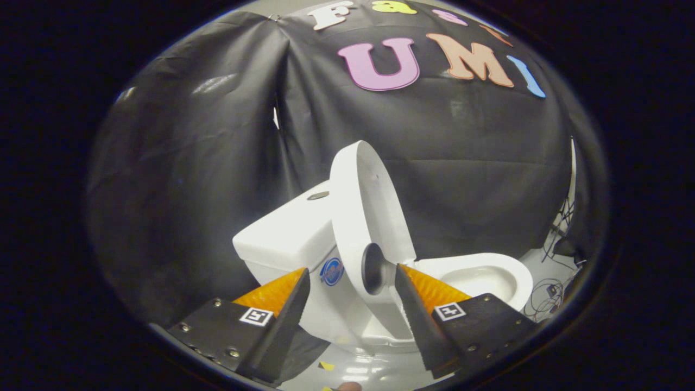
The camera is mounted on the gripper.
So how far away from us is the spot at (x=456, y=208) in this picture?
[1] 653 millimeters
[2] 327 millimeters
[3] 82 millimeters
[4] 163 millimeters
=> 1
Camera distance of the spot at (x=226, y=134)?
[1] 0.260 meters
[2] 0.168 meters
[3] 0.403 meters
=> 3
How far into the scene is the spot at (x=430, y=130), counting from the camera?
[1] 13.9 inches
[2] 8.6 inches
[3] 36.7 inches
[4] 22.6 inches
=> 4
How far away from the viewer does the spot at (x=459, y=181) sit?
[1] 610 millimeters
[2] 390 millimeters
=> 1
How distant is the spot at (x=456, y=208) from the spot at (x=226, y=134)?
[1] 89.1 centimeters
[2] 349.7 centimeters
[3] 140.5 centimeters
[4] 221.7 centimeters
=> 1
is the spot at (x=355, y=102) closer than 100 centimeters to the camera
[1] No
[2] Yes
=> 2
